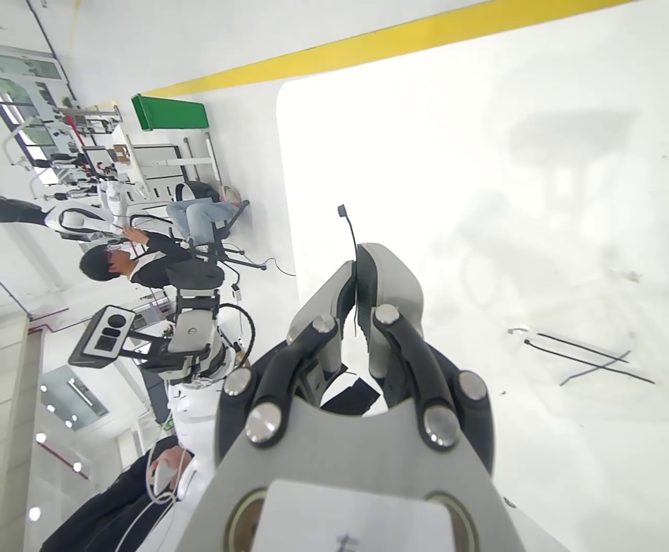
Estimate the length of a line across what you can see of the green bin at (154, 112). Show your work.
True size: about 22.2 cm
Edge pixels: (170, 99), (170, 128)
Apparent size = 128 - 99 = 29 px
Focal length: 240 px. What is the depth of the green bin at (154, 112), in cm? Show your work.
Depth = focal length * true size / apparent size = 240 * 22.2 / 29 = 183.7 cm
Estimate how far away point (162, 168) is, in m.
2.75
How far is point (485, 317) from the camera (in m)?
0.29
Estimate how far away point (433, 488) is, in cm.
4.7
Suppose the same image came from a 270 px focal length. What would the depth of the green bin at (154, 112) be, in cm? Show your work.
Depth = focal length * true size / apparent size = 270 * 22.2 / 29 = 206.7 cm
